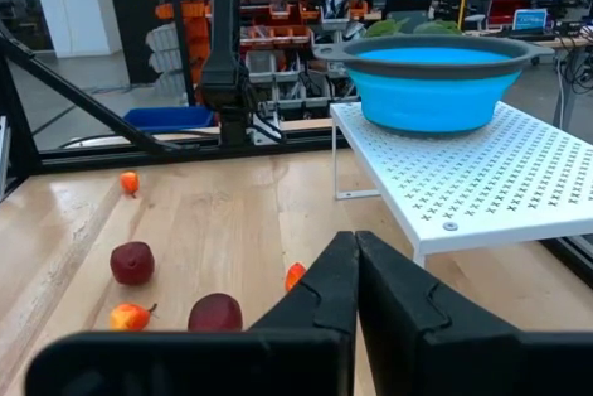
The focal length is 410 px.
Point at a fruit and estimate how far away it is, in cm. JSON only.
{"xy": [132, 257], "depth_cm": 42.5}
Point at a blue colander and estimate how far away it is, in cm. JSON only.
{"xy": [432, 80], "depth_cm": 36.1}
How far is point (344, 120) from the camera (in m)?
0.485
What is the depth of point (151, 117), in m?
2.485
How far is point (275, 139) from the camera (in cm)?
76.7
